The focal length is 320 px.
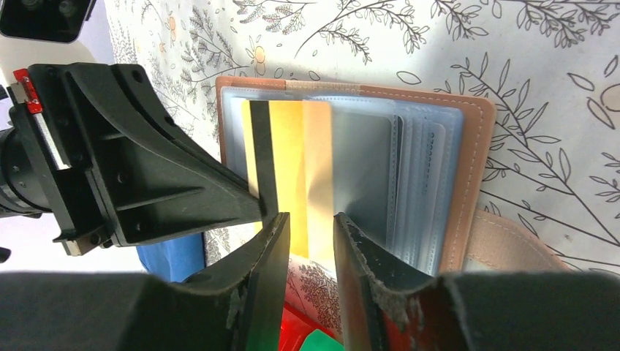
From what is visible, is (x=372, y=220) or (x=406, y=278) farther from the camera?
(x=372, y=220)

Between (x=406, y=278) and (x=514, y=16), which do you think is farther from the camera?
(x=514, y=16)

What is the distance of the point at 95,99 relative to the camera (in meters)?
0.156

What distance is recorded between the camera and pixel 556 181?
99 mm

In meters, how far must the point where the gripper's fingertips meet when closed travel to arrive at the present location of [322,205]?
0.011

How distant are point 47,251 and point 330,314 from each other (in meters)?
0.621

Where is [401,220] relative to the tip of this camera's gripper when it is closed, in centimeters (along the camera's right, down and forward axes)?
(3.6, -0.2, -2.3)

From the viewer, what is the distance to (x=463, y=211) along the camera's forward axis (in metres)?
0.116

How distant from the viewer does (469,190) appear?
113 mm

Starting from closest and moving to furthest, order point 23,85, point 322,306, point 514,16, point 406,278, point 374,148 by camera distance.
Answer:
point 406,278 < point 514,16 < point 374,148 < point 23,85 < point 322,306

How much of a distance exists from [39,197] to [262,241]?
0.161 metres

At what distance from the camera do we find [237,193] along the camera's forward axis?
17.6 cm

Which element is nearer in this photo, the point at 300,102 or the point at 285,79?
the point at 300,102

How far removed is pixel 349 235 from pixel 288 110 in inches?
2.80

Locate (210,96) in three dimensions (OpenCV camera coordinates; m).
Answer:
(-0.084, -0.068, 0.259)

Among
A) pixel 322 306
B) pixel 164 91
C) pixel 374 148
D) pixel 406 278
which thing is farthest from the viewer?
pixel 164 91

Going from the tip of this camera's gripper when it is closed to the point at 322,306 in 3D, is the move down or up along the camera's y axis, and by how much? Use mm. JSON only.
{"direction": "down", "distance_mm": 69}

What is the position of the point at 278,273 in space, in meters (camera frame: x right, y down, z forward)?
(-0.011, 0.032, 0.106)

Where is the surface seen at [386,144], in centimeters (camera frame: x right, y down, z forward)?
(2.8, -1.3, 12.0)

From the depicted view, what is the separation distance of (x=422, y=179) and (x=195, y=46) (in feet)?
0.736

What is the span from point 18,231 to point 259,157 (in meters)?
0.598

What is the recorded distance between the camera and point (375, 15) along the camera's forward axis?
0.430 ft

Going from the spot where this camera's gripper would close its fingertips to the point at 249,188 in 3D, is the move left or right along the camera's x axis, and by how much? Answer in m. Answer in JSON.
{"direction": "left", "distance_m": 0.035}

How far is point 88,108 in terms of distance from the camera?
6.41 inches

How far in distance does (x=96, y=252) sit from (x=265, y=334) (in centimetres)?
72.7

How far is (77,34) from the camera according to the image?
18.6 centimetres

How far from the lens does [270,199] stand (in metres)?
0.177
